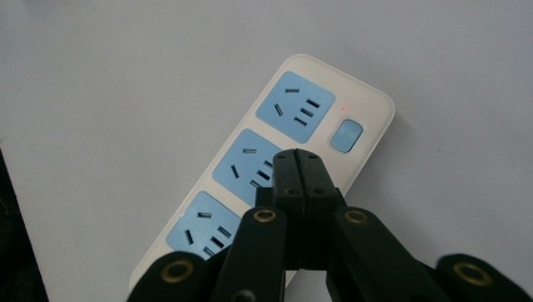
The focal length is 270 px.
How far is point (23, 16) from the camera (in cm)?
25.5
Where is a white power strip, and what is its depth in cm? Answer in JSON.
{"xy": [264, 170], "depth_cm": 14.6}
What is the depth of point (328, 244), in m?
0.072
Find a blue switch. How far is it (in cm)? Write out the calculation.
Location: (347, 136)
Edges: (337, 150), (355, 122)
Apparent size = sqrt((355 - 337)^2 + (150 - 122)^2) = 33 px
Real size: about 1.8 cm
Distance = focal length * real size / apparent size = 270 * 1.8 / 33 = 14.7 cm
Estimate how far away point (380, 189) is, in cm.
16.3
